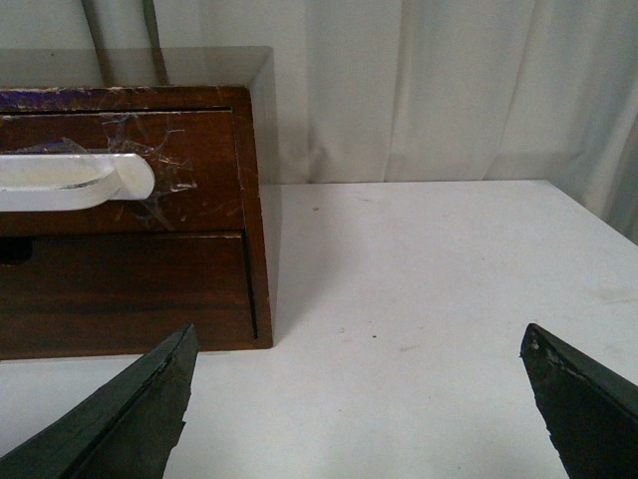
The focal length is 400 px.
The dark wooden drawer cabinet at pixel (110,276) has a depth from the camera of 11.2 inches.
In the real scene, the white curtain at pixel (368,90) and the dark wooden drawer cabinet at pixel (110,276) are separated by 16.5 inches, point to point.
